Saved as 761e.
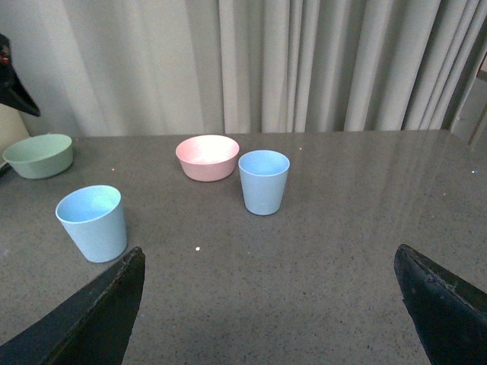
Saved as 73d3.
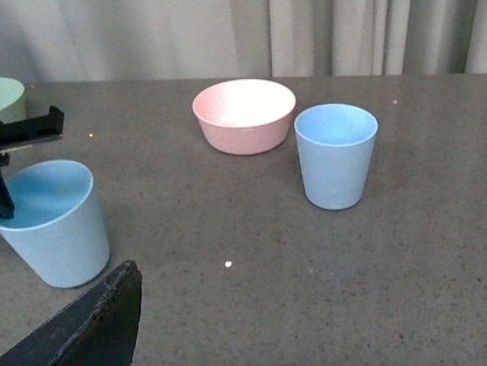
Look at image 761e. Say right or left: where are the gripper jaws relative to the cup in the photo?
right
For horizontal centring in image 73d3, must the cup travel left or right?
left
